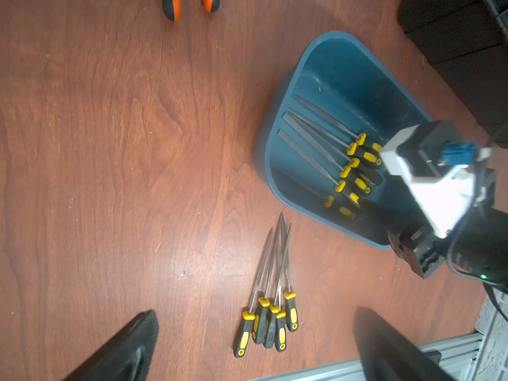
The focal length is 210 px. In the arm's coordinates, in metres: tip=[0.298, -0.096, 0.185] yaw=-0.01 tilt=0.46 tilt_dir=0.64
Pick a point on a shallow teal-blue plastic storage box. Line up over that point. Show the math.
Shallow teal-blue plastic storage box: pixel (339, 76)
Spot straight below the gripper: (203, 210)
Error right in the image: about 0.160 m
Error up in the image: about 0.148 m
Image right, in the arm's axes = (cos(yaw), sin(yaw)) = (cos(-0.01), sin(-0.01)) = (1.000, -0.010)
Image up, in the arm's axes = (-sin(yaw), cos(yaw)) = (0.010, 1.000)
Move = error right * image right + error up * image up = 0.160 * (1.000, -0.010) + 0.148 * (0.010, 1.000) = (0.161, 0.146) m
New position = tip + move = (0.298, -0.096) + (0.161, 0.146) = (0.459, 0.050) m
Distance to move = sqrt(0.161^2 + 0.146^2) = 0.217 m
Lined up already (within 0.02 m)? 0.217 >= 0.02, so no
